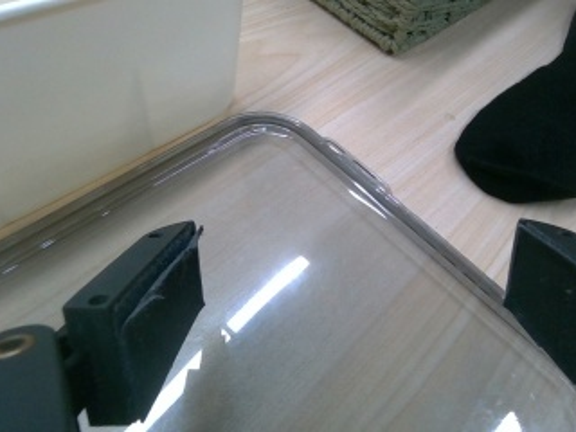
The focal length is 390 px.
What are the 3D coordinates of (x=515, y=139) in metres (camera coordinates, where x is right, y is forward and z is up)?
(0.124, 0.202, 0.042)

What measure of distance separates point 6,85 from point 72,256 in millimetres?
62

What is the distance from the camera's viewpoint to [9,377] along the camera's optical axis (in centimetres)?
5.6

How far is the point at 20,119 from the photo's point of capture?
11.8 cm

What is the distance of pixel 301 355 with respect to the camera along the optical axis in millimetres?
136

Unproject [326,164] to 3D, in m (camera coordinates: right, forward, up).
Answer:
(0.019, 0.183, 0.024)

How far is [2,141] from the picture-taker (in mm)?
119

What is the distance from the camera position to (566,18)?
29.3 cm

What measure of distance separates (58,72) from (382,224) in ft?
0.420

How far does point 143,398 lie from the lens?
0.070m

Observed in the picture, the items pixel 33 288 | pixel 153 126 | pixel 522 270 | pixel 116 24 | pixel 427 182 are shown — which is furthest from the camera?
pixel 427 182

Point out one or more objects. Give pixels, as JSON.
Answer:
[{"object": "clear lid", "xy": [314, 270]}]

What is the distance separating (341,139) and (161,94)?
0.285 feet

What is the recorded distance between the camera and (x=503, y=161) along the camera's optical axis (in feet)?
0.629

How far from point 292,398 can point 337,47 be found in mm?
195

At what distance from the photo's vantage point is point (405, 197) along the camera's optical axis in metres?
0.180

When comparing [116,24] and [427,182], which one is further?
[427,182]

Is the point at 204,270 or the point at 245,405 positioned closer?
the point at 245,405
